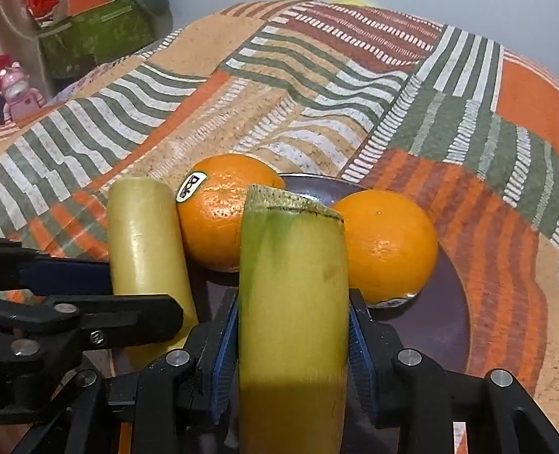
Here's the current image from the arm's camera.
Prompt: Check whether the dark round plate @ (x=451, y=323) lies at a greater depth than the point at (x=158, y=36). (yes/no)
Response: no

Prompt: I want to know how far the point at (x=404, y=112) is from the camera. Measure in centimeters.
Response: 27.7 centimeters

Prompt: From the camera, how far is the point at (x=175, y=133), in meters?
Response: 0.265 meters

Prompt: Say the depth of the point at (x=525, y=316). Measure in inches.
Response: 5.8 inches

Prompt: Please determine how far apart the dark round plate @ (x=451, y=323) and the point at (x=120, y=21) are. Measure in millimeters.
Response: 1558 millimeters

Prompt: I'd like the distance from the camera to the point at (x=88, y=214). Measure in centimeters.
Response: 21.1 centimeters

